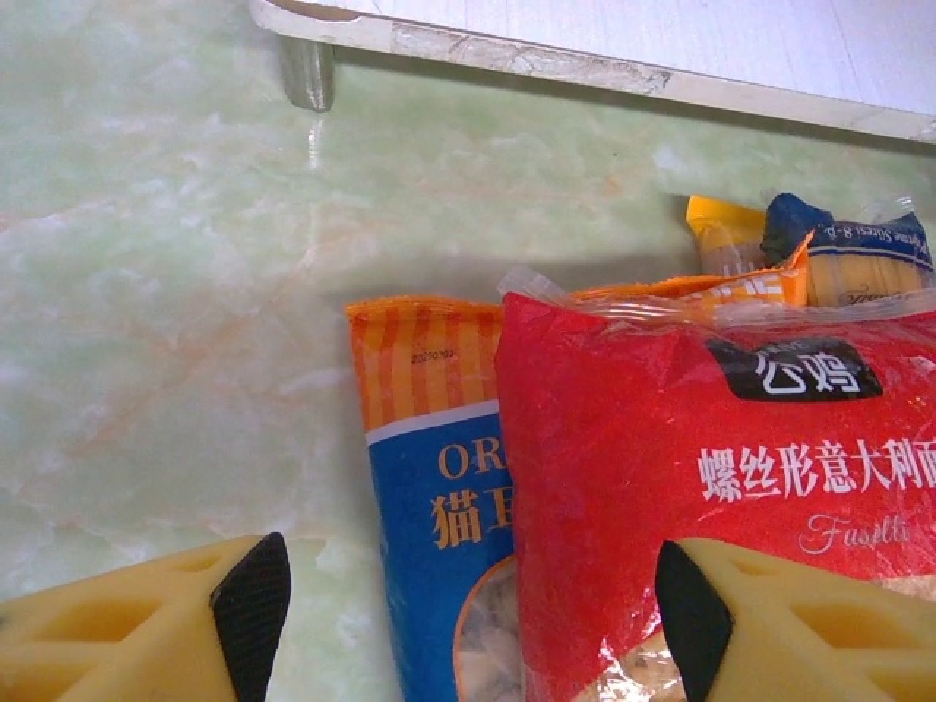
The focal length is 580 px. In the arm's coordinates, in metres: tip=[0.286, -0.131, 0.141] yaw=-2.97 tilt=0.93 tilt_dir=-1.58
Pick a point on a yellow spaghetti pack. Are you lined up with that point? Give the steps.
Yellow spaghetti pack: pixel (424, 350)
Spot straight below the gripper: (408, 556)
Gap right in the picture: about 0.002 m
Gap up in the picture: about 0.070 m
Picture right, in the arm's axes = (cos(yaw), sin(yaw)) = (cos(-2.97), sin(-2.97)) = (-0.985, -0.171)
Picture up, in the arm's axes = (-sin(yaw), cos(yaw)) = (0.171, -0.985)
Move = gap right * picture right + gap up * picture up = 0.002 * (-0.985, -0.171) + 0.070 * (0.171, -0.985) = (0.010, -0.069) m
Target = tip + move = (0.286, -0.131) + (0.010, -0.069) = (0.296, -0.200) m
Length of the move = sqrt(0.010^2 + (-0.069)^2) = 0.070 m
Lined up (within 0.02 m)? 0.070 >= 0.02, so no
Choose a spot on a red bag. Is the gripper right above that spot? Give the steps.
Red bag: pixel (778, 438)
Spot straight below the gripper: (408, 556)
Gap right in the picture: about 0.086 m
Gap up in the picture: about 0.028 m
Picture right, in the arm's axes = (cos(yaw), sin(yaw)) = (cos(-2.97), sin(-2.97)) = (-0.985, -0.171)
Picture up, in the arm's axes = (-sin(yaw), cos(yaw)) = (0.171, -0.985)
Move = gap right * picture right + gap up * picture up = 0.086 * (-0.985, -0.171) + 0.028 * (0.171, -0.985) = (-0.080, -0.042) m
Target = tip + move = (0.286, -0.131) + (-0.080, -0.042) = (0.206, -0.173) m
Length of the move = sqrt((-0.080)^2 + (-0.042)^2) = 0.090 m
Lined up (within 0.02 m)? 0.090 >= 0.02, so no
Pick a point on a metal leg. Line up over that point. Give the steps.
Metal leg: pixel (307, 62)
Spot straight below the gripper: (408, 556)
Gap right in the picture: about -0.054 m
Gap up in the picture: about 0.196 m
Picture right, in the arm's axes = (cos(yaw), sin(yaw)) = (cos(-2.97), sin(-2.97)) = (-0.985, -0.171)
Picture up, in the arm's axes = (-sin(yaw), cos(yaw)) = (0.171, -0.985)
Move = gap right * picture right + gap up * picture up = -0.054 * (-0.985, -0.171) + 0.196 * (0.171, -0.985) = (0.087, -0.184) m
Target = tip + move = (0.286, -0.131) + (0.087, -0.184) = (0.373, -0.315) m
Length of the move = sqrt(0.087^2 + (-0.184)^2) = 0.204 m
Lined up to begin with (within 0.02 m)? 0.204 >= 0.02, so no
